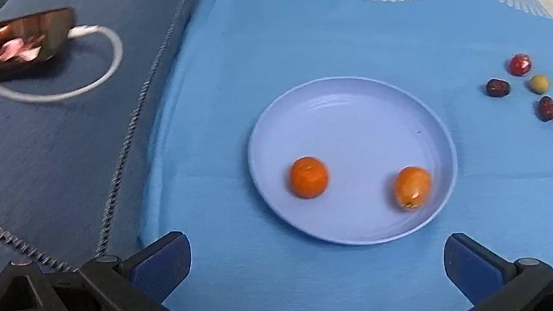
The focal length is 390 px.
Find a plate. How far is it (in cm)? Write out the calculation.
Location: (364, 128)
Endpoints: (248, 161), (456, 161)
Span in the image = 456 − 248 = 208 px
True span ≈ 20.0 cm
Distance = focal length × true span ÷ span in the image = 390 × 20.0 ÷ 208 = 37.5 cm
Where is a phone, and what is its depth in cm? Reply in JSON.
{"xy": [9, 50], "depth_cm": 23.6}
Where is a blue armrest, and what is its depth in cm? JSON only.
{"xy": [9, 180], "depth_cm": 20.1}
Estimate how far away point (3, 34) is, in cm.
24.6
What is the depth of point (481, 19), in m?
0.564
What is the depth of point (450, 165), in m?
0.364
